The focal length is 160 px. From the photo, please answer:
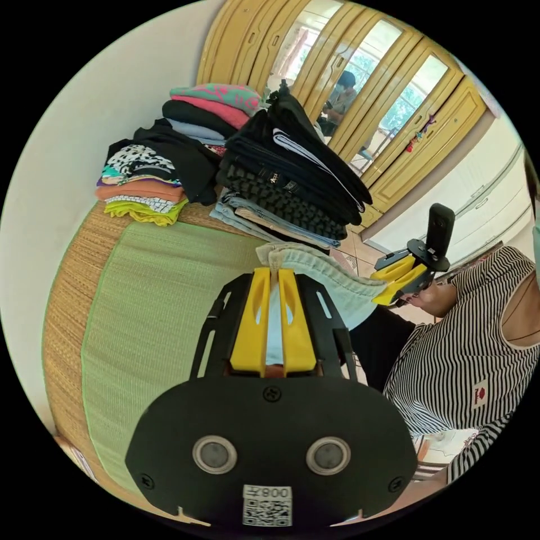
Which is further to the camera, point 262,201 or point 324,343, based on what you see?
point 262,201

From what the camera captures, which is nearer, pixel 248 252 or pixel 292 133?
pixel 292 133

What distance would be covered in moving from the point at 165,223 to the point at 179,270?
161 millimetres

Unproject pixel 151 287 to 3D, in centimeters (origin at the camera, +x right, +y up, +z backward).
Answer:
(-31.8, -3.2, -34.3)

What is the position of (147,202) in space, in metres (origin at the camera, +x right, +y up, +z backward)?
(-0.364, 0.212, -0.345)

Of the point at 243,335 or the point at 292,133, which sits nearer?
the point at 243,335

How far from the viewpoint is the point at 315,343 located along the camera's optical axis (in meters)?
0.070

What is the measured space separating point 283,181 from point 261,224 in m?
0.178

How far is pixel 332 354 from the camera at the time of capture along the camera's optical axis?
0.065m

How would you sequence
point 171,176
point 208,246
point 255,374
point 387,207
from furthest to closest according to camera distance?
1. point 387,207
2. point 208,246
3. point 171,176
4. point 255,374

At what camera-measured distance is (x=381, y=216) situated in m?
1.203

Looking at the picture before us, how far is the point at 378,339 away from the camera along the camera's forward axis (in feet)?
1.426

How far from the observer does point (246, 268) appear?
46.6cm

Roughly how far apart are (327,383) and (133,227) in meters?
0.587

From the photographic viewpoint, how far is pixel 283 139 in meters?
0.213

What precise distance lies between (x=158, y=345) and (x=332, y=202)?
574mm

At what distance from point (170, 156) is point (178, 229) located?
215 mm

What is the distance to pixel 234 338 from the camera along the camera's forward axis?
7.2cm

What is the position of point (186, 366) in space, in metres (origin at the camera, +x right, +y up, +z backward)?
(-0.209, -0.219, -0.313)

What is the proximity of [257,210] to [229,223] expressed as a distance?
10.7cm

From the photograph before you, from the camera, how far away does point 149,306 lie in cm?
32.6

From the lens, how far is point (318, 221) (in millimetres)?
437

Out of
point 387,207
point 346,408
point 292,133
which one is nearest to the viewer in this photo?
point 346,408
